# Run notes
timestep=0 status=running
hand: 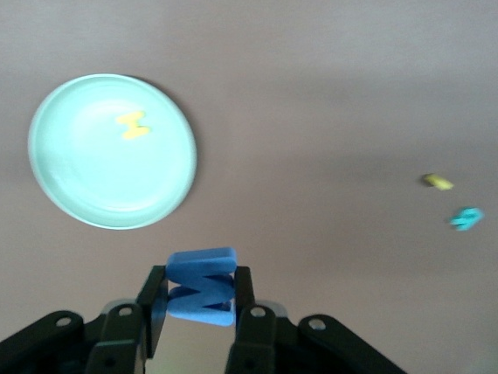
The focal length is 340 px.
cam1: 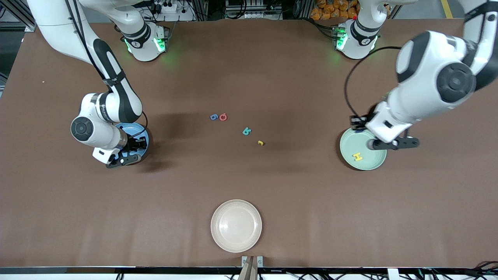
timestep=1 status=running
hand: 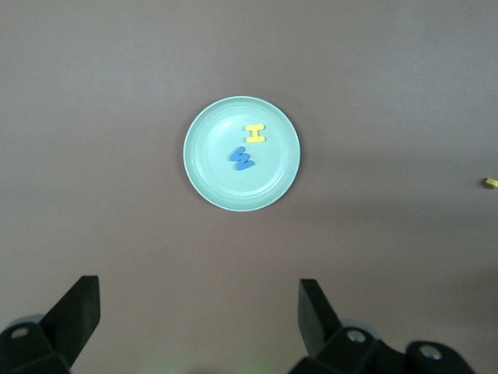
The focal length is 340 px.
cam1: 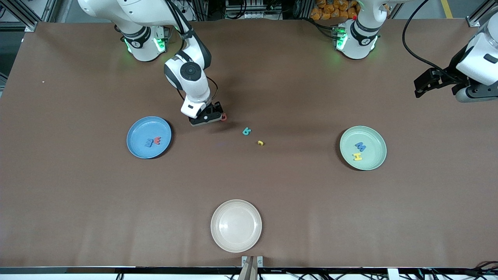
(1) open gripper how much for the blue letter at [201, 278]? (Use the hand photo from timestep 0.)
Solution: roughly 2.6 cm
